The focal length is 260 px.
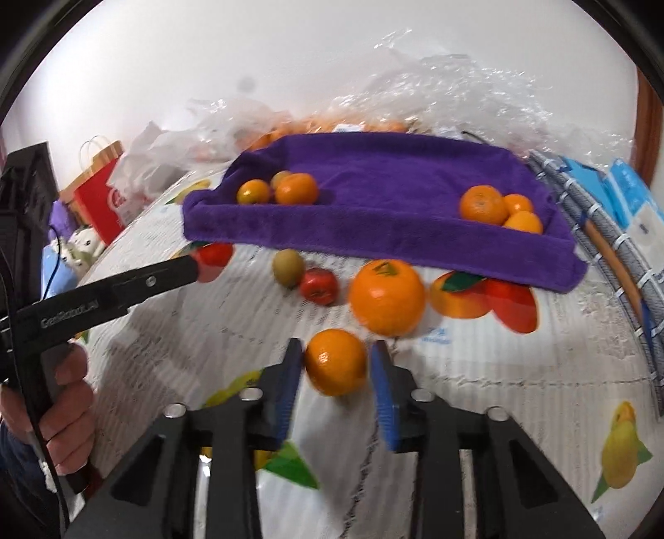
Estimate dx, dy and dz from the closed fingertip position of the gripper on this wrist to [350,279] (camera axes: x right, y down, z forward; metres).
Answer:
(0.008, -0.038, 0.047)

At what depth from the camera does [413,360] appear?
0.431 ft

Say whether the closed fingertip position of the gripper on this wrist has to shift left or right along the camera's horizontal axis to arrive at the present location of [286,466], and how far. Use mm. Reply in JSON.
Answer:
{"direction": "left", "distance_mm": 25}

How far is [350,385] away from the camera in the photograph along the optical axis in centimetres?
10.4

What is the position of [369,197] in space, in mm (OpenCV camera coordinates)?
(32, -83, 239)

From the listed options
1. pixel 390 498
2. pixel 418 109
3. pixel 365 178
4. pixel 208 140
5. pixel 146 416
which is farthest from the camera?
pixel 418 109

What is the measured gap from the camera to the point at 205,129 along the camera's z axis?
0.288 m

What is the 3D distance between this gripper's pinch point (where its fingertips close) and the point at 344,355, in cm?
2.4

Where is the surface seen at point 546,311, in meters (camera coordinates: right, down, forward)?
(0.148, 0.020, 0.135)

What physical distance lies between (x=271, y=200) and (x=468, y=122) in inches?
12.48

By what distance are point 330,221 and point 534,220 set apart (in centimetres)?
15.9

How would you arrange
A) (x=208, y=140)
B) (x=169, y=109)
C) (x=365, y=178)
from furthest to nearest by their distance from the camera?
(x=169, y=109)
(x=208, y=140)
(x=365, y=178)

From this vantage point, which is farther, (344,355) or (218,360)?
(218,360)

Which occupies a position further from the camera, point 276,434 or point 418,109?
point 418,109

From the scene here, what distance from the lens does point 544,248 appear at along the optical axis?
13.4cm

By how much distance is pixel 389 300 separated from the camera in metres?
0.124

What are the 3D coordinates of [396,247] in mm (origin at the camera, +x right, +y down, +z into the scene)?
(41, -24, 173)

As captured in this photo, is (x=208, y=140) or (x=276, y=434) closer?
(x=276, y=434)

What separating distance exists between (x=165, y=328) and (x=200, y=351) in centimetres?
4.6

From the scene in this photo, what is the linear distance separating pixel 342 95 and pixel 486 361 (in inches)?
18.64

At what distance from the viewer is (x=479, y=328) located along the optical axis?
13.8 cm

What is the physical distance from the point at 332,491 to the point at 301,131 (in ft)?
1.560

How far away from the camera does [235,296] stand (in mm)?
178

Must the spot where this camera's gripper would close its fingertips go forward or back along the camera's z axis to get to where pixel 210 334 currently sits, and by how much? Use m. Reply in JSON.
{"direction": "forward", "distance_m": 0.027}

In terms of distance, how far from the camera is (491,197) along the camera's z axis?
17.0cm

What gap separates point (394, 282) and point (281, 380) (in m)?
0.072

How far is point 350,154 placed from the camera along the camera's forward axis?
31.6 cm
